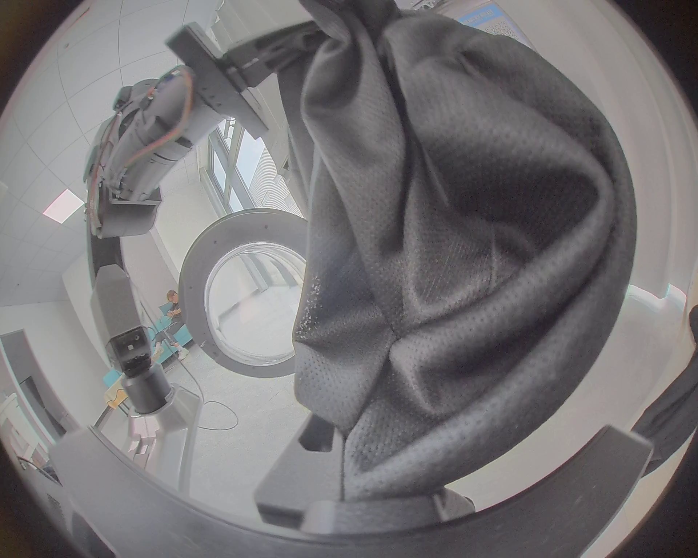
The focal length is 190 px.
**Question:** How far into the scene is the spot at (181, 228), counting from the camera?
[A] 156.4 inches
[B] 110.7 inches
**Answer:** [B]

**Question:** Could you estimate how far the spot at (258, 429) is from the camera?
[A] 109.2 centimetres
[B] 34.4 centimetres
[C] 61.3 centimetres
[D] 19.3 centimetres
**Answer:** [C]

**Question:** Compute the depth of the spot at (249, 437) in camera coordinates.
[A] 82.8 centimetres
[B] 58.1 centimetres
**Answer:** [B]

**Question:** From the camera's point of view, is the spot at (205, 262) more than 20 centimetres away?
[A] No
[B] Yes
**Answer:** [B]

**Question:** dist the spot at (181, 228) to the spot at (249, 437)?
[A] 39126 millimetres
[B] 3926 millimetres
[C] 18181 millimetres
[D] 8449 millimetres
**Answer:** [B]

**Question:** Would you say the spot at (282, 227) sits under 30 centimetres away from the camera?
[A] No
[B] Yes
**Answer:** [A]

